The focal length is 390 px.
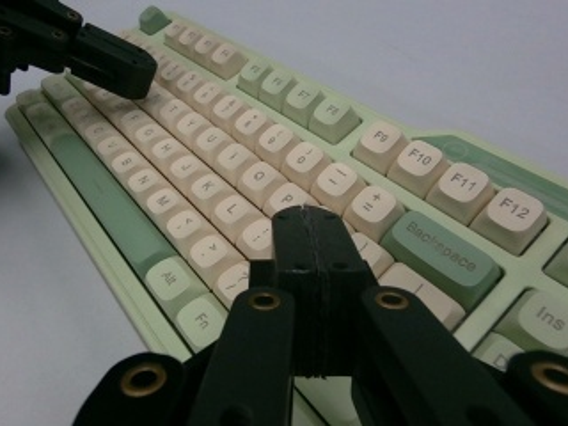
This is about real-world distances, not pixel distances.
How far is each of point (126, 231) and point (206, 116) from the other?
76mm

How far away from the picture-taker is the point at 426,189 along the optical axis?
5.88 inches

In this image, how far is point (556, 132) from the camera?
20.0 centimetres

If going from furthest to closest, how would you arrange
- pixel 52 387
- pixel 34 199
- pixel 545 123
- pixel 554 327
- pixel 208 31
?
pixel 208 31, pixel 34 199, pixel 545 123, pixel 52 387, pixel 554 327

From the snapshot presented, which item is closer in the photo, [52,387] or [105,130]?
[52,387]

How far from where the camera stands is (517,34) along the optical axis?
0.836ft

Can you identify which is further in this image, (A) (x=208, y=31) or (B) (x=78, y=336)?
(A) (x=208, y=31)

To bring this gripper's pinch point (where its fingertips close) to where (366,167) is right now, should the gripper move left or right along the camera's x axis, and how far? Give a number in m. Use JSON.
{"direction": "right", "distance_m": 0.030}

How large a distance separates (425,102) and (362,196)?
0.365 ft

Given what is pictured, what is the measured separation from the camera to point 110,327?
0.17m

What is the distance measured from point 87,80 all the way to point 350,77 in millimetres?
157

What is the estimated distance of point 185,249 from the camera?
6.06 inches

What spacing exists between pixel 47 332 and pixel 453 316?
16.9 centimetres

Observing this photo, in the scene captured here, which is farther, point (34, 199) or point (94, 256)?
point (34, 199)

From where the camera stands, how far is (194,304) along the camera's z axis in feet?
0.45

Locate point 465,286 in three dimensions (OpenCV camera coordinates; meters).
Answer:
(0.057, 0.023, 0.122)

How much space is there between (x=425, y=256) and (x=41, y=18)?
205mm

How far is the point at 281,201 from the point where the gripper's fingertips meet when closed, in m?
0.05

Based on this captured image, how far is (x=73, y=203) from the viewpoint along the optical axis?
0.611 feet

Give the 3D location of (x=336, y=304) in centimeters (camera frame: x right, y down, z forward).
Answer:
(1.0, 1.8, 7.7)

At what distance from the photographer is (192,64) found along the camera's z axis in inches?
9.30

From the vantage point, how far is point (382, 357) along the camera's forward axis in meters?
0.06

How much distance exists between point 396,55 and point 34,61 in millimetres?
213

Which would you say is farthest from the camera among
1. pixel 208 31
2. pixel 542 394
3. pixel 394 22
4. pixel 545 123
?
pixel 394 22

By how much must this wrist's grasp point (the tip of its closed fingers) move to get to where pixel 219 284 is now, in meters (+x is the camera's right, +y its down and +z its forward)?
(-0.028, 0.020, 0.028)

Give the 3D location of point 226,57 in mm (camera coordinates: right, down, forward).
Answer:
(-33, -89, 219)

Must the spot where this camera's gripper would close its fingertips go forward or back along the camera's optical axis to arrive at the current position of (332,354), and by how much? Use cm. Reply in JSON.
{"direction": "back", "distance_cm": 3.5}
